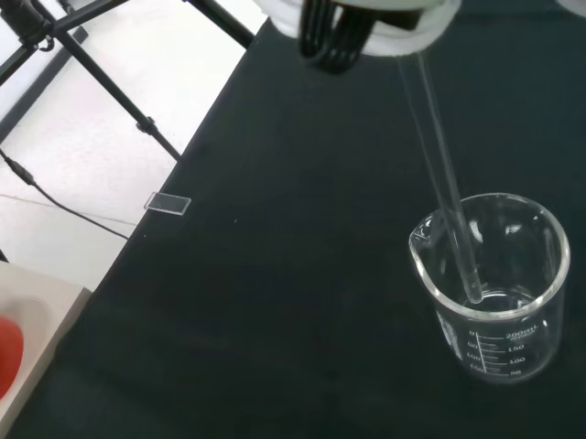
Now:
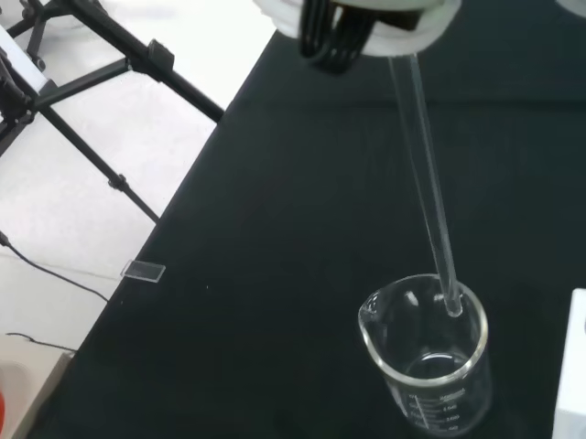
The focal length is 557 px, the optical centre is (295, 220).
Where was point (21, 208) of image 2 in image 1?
[54, 156]
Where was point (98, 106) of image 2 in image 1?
[128, 52]
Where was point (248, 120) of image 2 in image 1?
[281, 42]
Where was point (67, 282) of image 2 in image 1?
[99, 229]
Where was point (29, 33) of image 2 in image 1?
out of view
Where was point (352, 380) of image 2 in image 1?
[395, 320]
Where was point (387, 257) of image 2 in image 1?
[437, 186]
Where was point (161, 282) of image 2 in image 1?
[186, 215]
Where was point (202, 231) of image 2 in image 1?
[230, 162]
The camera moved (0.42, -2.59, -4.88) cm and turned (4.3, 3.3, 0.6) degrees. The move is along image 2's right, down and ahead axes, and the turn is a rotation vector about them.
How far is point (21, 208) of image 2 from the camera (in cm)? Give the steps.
Match in image 1: (54, 156)
Lens distortion: small
Without the rotation = (54, 156) rotated by (-4.3, -3.3, -0.6) degrees = (16, 200)
Shift in y = 200 − 208 = -8 px, too small to triangulate
Depth by eye ≈ 207.7 cm
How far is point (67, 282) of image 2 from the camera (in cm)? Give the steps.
Match in image 1: (99, 229)
Lens distortion: small
Without the rotation = (99, 229) rotated by (-4.3, -3.3, -0.6) degrees = (62, 274)
Shift in y = 274 − 282 = -8 px, too small to triangulate
Depth by eye ≈ 176.3 cm
